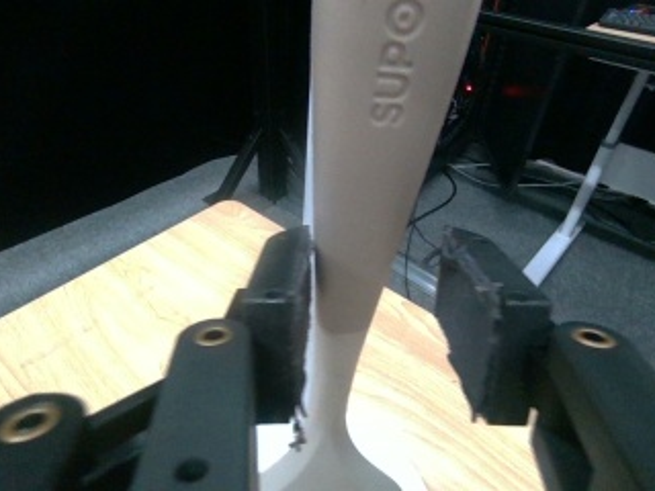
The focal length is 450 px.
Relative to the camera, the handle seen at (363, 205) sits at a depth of 8.3 cm.
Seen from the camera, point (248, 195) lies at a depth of 176.6 cm.
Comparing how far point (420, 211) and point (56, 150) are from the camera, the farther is point (420, 211).
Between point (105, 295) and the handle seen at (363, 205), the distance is 51.1 cm.
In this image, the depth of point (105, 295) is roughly 51.6 cm.
